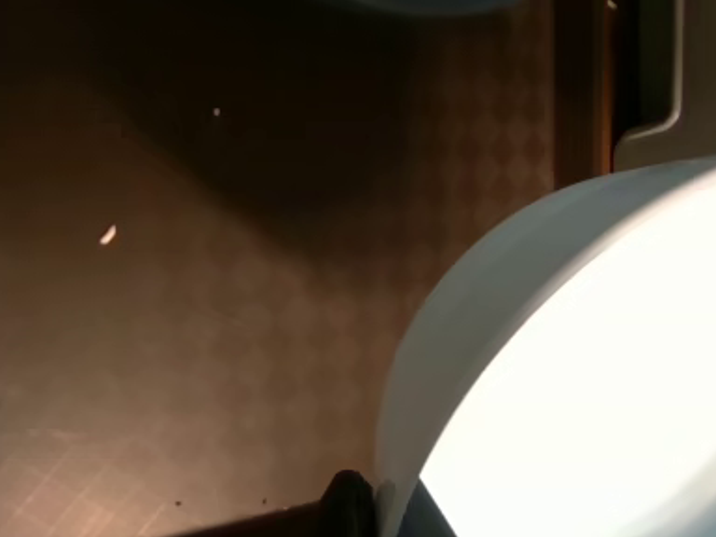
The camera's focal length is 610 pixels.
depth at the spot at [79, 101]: 19 cm
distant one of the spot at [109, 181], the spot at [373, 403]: The spot at [373, 403]
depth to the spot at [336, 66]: 23 cm
